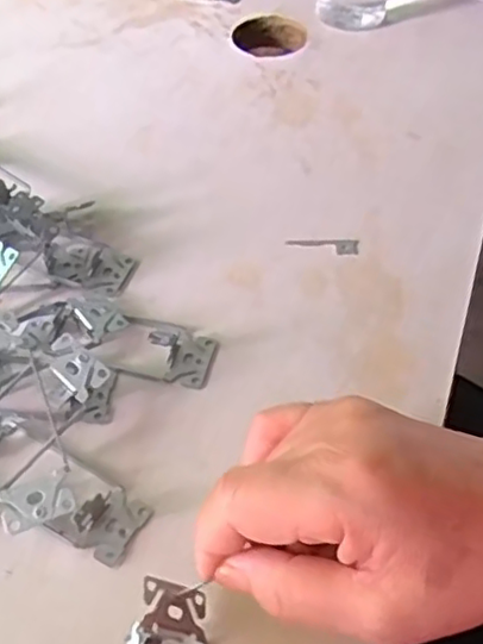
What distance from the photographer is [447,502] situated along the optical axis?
0.814 ft

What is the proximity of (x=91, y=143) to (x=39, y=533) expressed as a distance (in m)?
0.29

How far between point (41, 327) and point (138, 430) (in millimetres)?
87

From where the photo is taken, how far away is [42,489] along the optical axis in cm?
32.1

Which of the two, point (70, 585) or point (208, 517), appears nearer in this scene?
point (208, 517)

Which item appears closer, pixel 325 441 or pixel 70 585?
pixel 325 441

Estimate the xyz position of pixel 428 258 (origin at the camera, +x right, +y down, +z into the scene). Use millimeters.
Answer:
(111, -37, 439)

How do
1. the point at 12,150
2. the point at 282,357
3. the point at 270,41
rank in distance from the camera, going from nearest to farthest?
the point at 282,357 < the point at 12,150 < the point at 270,41

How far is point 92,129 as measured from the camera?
0.51m

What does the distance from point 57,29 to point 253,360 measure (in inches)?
14.55

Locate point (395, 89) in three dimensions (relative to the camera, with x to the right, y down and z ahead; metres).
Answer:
(0.110, -0.166, 0.532)

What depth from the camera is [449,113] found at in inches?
20.46

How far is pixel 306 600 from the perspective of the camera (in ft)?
0.85

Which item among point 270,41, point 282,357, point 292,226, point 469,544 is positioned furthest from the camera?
point 270,41

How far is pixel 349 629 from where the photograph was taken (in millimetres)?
255

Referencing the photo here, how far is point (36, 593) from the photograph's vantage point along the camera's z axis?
1.012 ft

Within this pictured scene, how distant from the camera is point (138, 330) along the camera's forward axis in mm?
396

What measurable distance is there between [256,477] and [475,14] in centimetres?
48.9

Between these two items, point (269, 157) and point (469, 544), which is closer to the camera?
point (469, 544)

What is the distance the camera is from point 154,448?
13.97 inches

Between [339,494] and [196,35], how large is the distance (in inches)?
17.69

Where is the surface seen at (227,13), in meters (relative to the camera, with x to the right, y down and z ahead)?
(-0.012, -0.253, 0.603)

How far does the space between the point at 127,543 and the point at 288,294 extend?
16.9 centimetres
